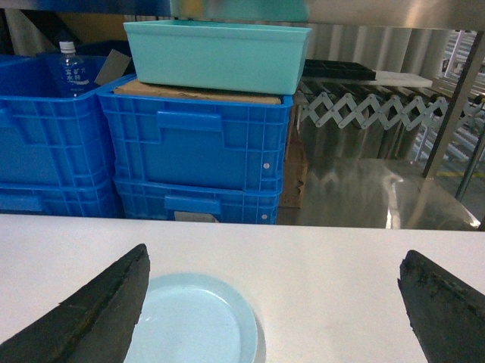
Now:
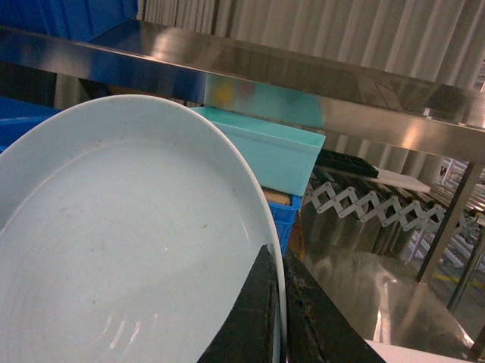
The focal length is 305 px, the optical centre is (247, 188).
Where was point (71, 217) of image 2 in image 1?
out of view
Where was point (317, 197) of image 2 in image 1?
[315, 110]
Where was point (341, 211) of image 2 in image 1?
[341, 121]
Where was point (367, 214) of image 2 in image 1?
[368, 119]
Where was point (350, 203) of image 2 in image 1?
[349, 111]
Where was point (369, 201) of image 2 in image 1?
[369, 106]
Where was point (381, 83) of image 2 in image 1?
out of view
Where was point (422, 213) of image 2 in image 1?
[425, 109]
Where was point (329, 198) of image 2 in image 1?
[326, 109]
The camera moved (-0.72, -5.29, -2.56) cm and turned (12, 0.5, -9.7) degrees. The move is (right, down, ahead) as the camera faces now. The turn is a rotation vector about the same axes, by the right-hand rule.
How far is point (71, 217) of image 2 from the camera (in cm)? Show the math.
Same point in image 1: out of view, so can't triangulate
Depth by eye ≈ 14.3 cm
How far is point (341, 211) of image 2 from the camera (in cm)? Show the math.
Same point in image 1: (341, 121)
Lens distortion: small
Corrected for the turn = (341, 121) rotated by (-12, -0.5, 9.7) degrees = (341, 202)
Disparity in y = 202 − 211 = -9 px, too small to triangulate
Depth by eye ≈ 152.5 cm
